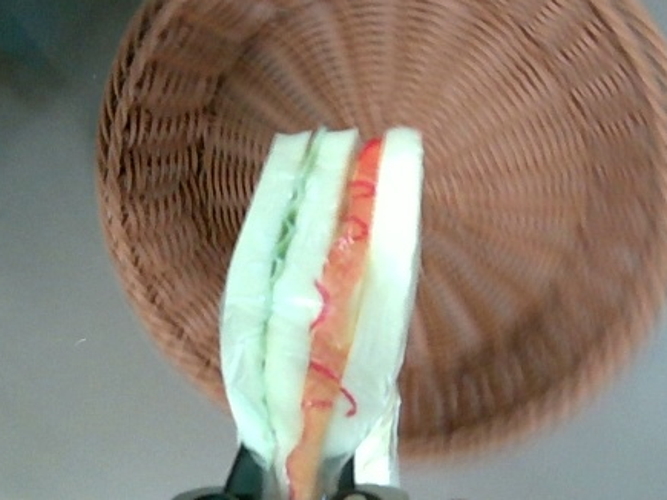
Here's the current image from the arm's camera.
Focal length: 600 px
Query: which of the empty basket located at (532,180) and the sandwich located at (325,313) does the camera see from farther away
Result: The empty basket
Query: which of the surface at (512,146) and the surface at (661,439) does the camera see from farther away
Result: The surface at (661,439)
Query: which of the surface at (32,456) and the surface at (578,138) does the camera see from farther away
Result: The surface at (32,456)
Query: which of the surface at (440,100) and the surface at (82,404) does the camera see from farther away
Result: The surface at (82,404)
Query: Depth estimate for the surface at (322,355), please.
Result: 13.7 cm
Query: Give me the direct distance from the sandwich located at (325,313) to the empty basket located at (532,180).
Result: 21.3 cm
